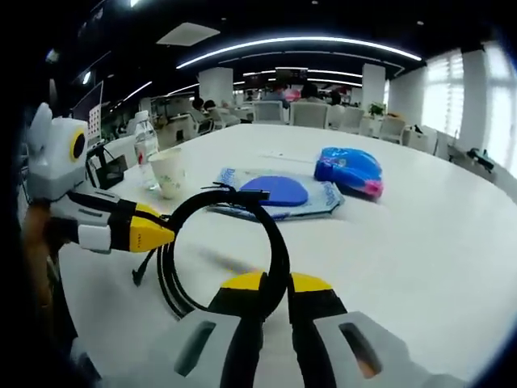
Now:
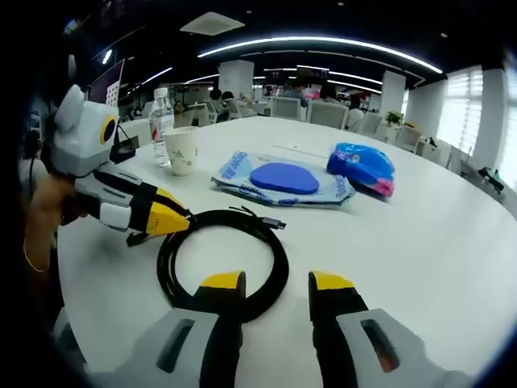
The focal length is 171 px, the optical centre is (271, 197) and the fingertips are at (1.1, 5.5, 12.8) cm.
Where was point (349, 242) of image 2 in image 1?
[342, 250]
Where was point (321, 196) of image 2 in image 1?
[312, 207]
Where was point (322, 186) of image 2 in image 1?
[312, 195]
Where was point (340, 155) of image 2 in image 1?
[326, 161]
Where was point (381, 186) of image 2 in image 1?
[370, 187]
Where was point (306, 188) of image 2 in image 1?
[296, 200]
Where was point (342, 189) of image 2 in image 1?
[331, 197]
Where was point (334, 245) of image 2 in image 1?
[328, 255]
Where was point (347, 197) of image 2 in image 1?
[337, 205]
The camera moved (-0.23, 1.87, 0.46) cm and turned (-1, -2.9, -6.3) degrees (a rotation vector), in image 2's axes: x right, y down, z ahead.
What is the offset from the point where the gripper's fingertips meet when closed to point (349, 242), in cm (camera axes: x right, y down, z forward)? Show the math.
Same point in image 1: (342, 250)
Lens distortion: too large to triangulate
Estimated depth ~ 18.6 cm
Right of the camera ~ 9.4 cm
Down from the camera ~ 5.5 cm
From the fingertips = (right, down, depth) - fingertips = (9.4, 5.5, 18.6) - (1.1, 5.5, 12.8) = (8.3, 0.0, 5.8) cm
Is that point where the fingertips would close? no
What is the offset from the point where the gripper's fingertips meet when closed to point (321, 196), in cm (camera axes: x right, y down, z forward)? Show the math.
Same point in image 1: (312, 207)
Lens distortion: small
Corrected for the turn = (312, 207) rotated by (1, 2.9, 6.3) degrees = (320, 209)
Parallax in y = 209 - 196 = 13 px
Pixels from centre = 209 - 197 = 12 px
Depth = (focal length * move down - pixels from centre * move ahead) / parallax = (171 * 1.87 - 12 * 0.46) / 13 = (319.77 - 5.52) / 13 = 314.25 / 13 = 24.2 cm
Right of the camera ~ 7.3 cm
Down from the camera ~ 0.0 cm
From the fingertips = (right, down, depth) - fingertips = (7.3, 0.0, 24.2) - (1.1, 5.5, 12.8) = (6.2, -5.5, 11.4) cm
Is that point where the fingertips would close? no
